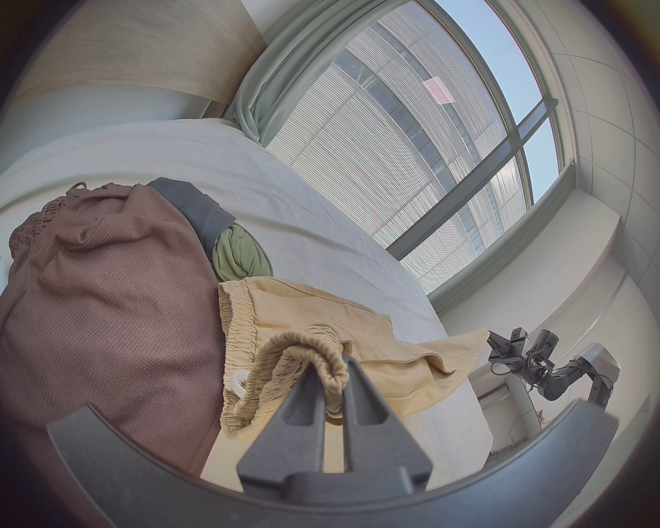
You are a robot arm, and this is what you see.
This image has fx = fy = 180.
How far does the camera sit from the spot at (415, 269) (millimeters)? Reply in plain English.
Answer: The camera sees the spot at (415, 269) at a depth of 1658 millimeters.
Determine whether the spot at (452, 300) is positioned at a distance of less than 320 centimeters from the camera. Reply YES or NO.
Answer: YES.
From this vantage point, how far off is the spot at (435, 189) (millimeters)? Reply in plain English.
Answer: Along the camera's viewing axis, the spot at (435, 189) is 1253 millimeters out.
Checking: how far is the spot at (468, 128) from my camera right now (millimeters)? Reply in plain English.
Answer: The spot at (468, 128) has a depth from the camera of 918 millimeters.
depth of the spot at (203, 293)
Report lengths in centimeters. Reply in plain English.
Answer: Measured from the camera, the spot at (203, 293) is 17.0 centimeters away.
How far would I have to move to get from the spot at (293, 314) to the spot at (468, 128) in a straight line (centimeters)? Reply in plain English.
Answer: Between the spot at (293, 314) and the spot at (468, 128), the distance is 170.1 centimeters.
